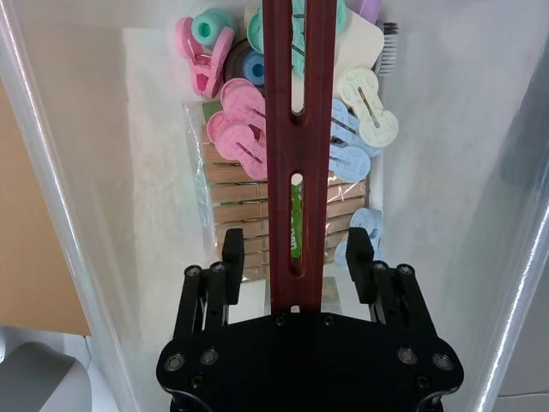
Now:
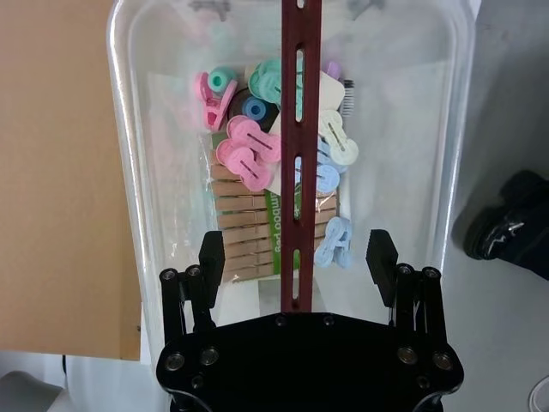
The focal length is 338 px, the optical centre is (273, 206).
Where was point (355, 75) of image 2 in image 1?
[400, 15]
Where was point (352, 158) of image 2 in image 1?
[390, 137]
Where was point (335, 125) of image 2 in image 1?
[368, 91]
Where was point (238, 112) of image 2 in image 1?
[237, 74]
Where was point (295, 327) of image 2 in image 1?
on the gripper
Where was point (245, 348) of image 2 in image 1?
on the gripper
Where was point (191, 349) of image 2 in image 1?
on the gripper
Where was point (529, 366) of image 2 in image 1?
out of view
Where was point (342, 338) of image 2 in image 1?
on the gripper
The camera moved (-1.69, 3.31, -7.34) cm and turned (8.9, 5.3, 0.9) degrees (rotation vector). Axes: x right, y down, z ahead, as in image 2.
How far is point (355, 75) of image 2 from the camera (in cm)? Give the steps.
Match in image 1: (400, 15)
Lens distortion: small
With the camera's turn undone = (400, 15) rotated by (-8.9, -5.3, -0.9) degrees = (356, 82)
Parallax in y = 82 − 75 = 7 px, too small to triangulate
Depth by eye ≈ 32.1 cm
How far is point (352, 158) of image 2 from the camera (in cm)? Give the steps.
Match in image 1: (390, 137)
Lens distortion: small
With the camera's turn undone = (390, 137) rotated by (-8.9, -5.3, -0.9) degrees = (353, 190)
Parallax in y = 190 − 158 = 32 px
Pixels from centre = 190 − 206 = -16 px
Depth = (focal length × move down − pixels from centre × move ahead) ÷ parallax = (338 × 3.31 − (-16) × (-7.34)) ÷ 32 = (1118.78 − 117.44) ÷ 32 = 1001.34 ÷ 32 = 31.3 cm
